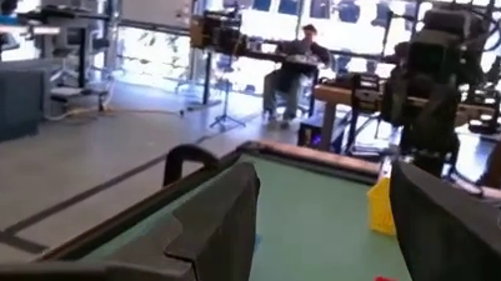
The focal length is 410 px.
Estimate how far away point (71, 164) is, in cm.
272.8
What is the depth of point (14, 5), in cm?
322.4
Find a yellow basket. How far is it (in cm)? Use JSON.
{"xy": [380, 215], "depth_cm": 60.4}
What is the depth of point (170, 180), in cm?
74.6
